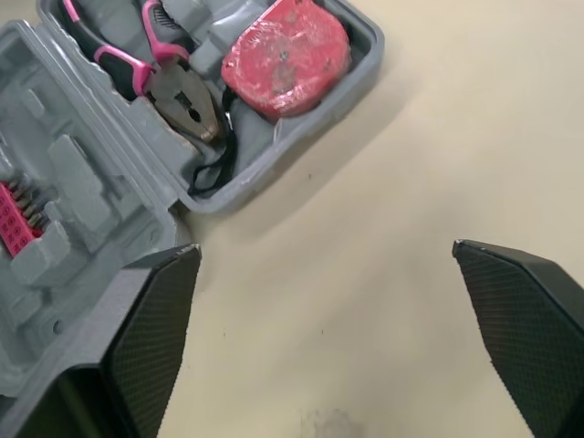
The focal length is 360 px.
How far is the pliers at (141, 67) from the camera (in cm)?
21.0
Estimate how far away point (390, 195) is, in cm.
16.9
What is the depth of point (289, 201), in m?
0.180
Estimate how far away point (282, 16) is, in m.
0.183
